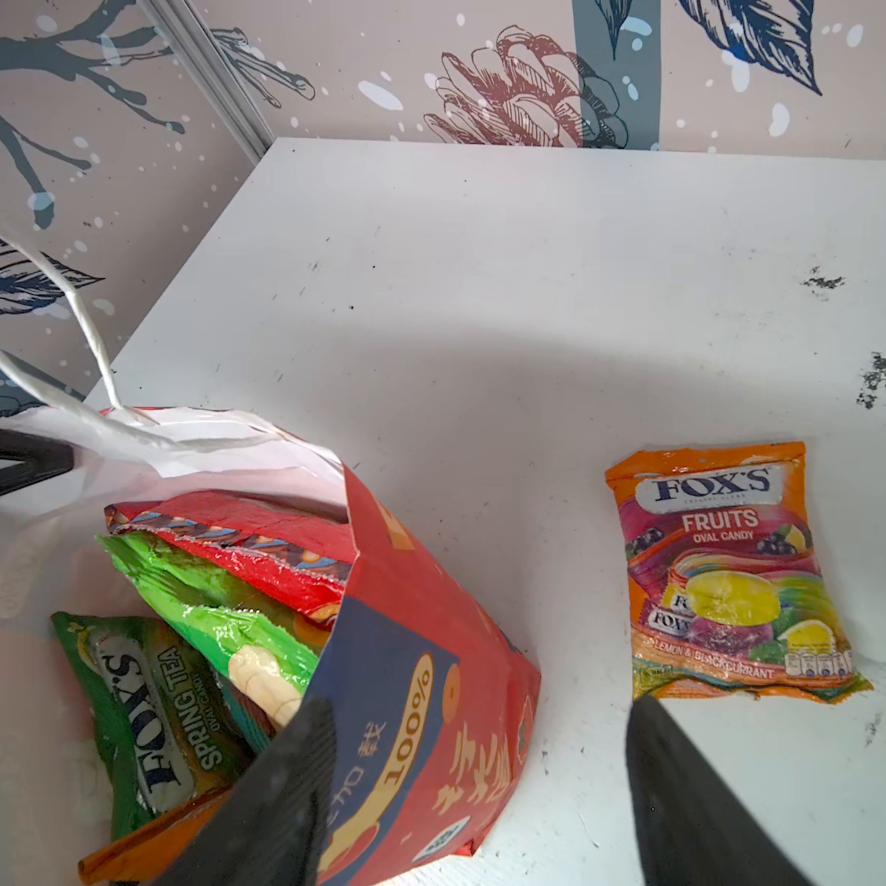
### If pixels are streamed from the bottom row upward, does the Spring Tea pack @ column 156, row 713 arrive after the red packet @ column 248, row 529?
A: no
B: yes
A

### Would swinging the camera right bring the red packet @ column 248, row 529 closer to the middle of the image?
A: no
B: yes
A

